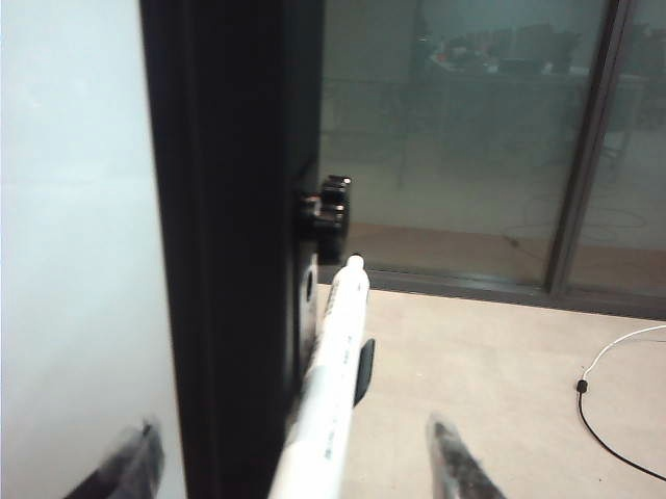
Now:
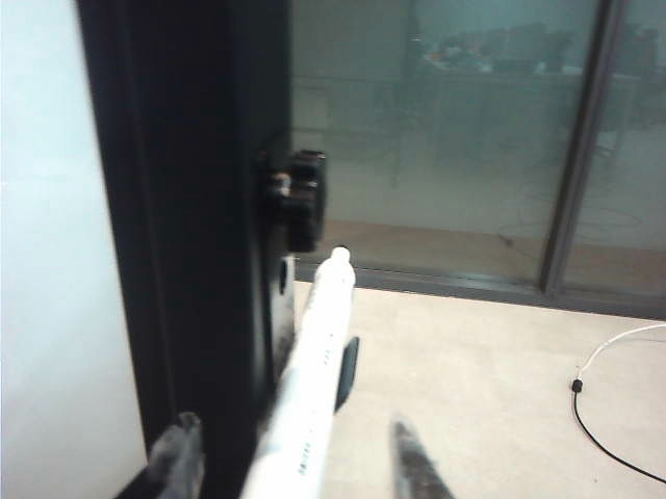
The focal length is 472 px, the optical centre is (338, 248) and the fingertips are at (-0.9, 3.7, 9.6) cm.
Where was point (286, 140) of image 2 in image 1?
[316, 167]
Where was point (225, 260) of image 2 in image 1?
[264, 273]
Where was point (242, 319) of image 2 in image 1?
[276, 325]
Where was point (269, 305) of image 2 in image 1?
[298, 311]
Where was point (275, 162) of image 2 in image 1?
[307, 187]
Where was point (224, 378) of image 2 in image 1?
[258, 377]
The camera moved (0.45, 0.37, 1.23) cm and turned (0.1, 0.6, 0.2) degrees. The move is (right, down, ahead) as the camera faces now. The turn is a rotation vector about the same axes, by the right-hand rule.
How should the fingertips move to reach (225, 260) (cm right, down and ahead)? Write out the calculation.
Same point in image 1: (264, 273)
Lens distortion: small
Without the rotation = (264, 273) rotated by (-0.1, -0.6, -0.2) degrees = (259, 274)
Disparity in x = 259 - 225 = 34 px
Pixels from centre = 259 - 338 = -79 px
Depth = (focal length * move right - pixels from centre * move ahead) / disparity = (472 * 0.45 - (-79) * 1.23) / 34 = (212.4 - (-97.17)) / 34 = 309.57 / 34 = 9.1 cm
Right of the camera = (x - centre x) * depth / focal length = (225 - 338) * 9.1 / 472 = -2.2 cm
Down from the camera = (y - centre y) * depth / focal length = (260 - 248) * 9.1 / 472 = 0.2 cm
From the fingertips = (right, down, depth) - fingertips = (-2.2, 0.2, 9.1) - (-0.9, 3.7, 9.6) = (-1.3, -3.5, -0.5) cm
Between the fingers? no
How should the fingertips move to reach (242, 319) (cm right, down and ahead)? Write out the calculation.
Same point in image 1: (276, 325)
Lens distortion: small
Without the rotation = (276, 325) rotated by (-0.1, -0.6, -0.2) degrees = (271, 326)
Disparity in x = 271 - 242 = 29 px
Pixels from centre = 271 - 338 = -67 px
Depth = (focal length * move right - pixels from centre * move ahead) / disparity = (472 * 0.45 - (-67) * 1.23) / 29 = (212.4 - (-82.41)) / 29 = 294.81 / 29 = 10.2 cm
Right of the camera = (x - centre x) * depth / focal length = (242 - 338) * 10.2 / 472 = -2.1 cm
Down from the camera = (y - centre y) * depth / focal length = (319 - 248) * 10.2 / 472 = 1.5 cm
From the fingertips = (right, down, depth) - fingertips = (-2.1, 1.5, 10.2) - (-0.9, 3.7, 9.6) = (-1.2, -2.2, 0.6) cm
Between the fingers? no
